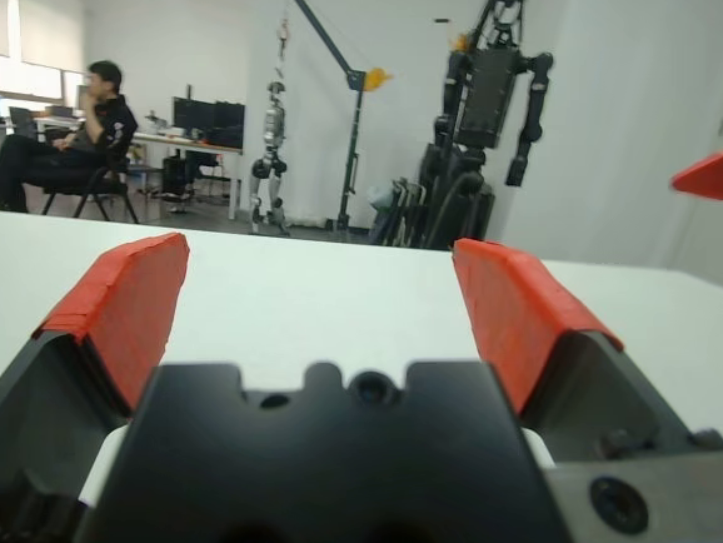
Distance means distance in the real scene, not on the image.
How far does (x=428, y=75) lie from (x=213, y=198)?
2431 millimetres

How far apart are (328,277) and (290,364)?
23.0 cm

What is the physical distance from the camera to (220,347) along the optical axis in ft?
0.97

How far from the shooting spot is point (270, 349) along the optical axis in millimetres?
308

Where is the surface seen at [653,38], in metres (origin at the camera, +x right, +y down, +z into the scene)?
(1.664, -1.332, 2.295)

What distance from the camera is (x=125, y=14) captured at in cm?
368.4

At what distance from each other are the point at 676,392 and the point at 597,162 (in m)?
2.55

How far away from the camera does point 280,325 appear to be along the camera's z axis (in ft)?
1.15

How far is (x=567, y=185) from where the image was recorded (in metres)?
2.54

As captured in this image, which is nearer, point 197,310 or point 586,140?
point 197,310

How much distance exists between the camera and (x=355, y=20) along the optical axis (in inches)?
110.00

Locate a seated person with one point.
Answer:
(73, 140)

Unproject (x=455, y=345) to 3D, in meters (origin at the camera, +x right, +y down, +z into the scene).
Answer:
(0.093, 0.074, 0.383)

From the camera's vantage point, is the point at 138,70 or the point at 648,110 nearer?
the point at 648,110

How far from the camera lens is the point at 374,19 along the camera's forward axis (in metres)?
2.80

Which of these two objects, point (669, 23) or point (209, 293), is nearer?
point (209, 293)

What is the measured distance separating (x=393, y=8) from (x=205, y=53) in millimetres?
2153

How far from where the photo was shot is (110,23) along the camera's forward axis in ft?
12.15
